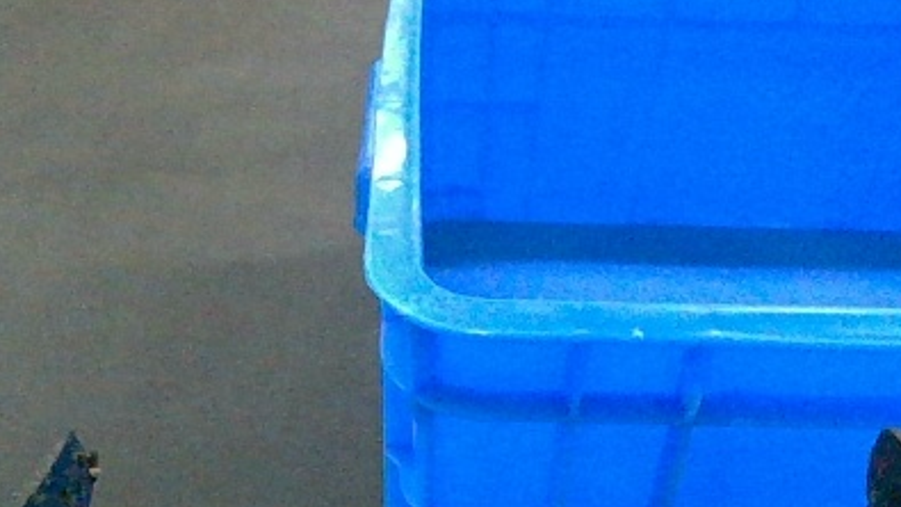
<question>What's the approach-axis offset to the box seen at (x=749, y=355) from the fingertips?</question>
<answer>10.0cm or so.</answer>
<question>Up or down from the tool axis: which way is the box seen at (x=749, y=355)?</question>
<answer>It's down.</answer>
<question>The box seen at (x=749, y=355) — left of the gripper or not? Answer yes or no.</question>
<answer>no</answer>
